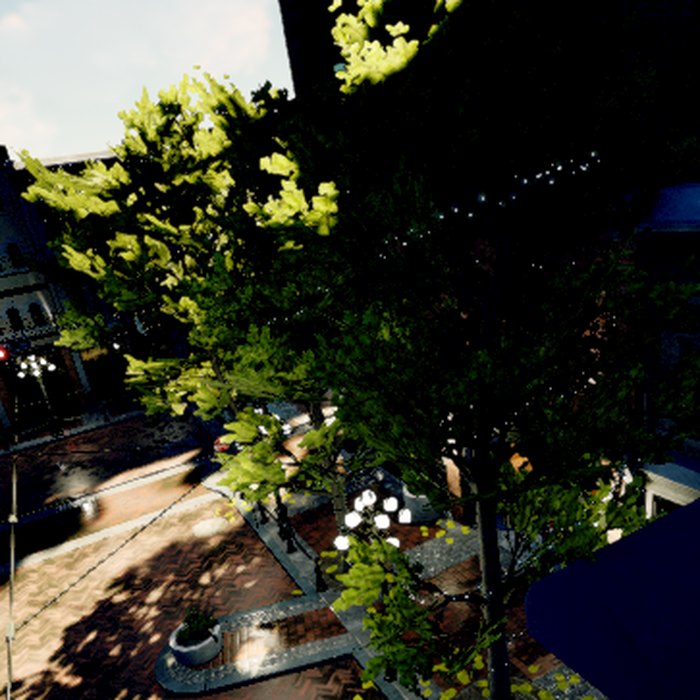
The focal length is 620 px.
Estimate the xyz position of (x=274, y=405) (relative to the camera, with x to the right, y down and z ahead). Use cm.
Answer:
(-332, 269, 2760)

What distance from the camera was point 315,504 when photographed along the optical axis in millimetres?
17718

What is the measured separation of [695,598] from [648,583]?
48 centimetres

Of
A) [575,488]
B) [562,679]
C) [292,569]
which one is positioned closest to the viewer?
[575,488]

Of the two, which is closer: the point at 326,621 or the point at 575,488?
the point at 575,488

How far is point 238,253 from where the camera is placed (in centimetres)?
1244

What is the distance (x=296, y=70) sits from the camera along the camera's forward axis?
17275 mm

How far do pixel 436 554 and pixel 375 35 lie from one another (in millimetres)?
10949

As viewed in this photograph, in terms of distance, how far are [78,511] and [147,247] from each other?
9.26 meters

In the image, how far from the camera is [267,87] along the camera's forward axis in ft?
41.1

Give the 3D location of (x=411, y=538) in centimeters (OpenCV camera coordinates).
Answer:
(159, 488, 1512)

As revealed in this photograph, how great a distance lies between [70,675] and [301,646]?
5.05m

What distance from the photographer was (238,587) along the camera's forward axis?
14.5 metres

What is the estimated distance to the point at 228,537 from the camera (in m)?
17.0

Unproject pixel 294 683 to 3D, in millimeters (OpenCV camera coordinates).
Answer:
(-1078, 6468, 11071)

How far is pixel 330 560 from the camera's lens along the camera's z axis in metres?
14.7

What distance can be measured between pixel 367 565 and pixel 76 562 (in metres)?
12.6

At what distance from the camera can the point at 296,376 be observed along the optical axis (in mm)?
11261

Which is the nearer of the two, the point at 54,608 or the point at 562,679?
the point at 562,679

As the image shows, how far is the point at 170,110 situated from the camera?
15534mm

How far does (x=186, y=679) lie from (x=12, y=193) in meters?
26.0

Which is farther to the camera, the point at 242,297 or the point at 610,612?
the point at 242,297

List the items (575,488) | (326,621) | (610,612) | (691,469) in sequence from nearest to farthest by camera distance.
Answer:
1. (610,612)
2. (575,488)
3. (691,469)
4. (326,621)
